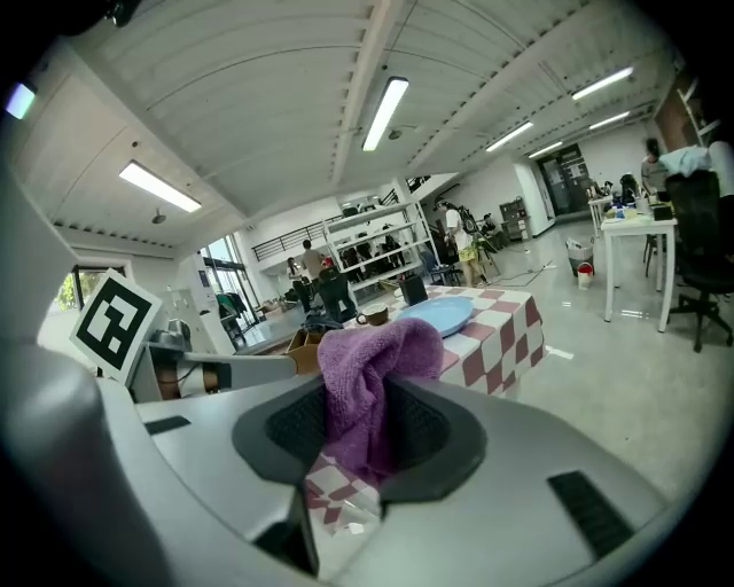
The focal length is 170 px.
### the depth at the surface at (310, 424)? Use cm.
Roughly 7.5 centimetres.

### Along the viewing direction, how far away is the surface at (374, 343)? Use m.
About 0.095 metres.

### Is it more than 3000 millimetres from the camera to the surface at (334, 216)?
yes

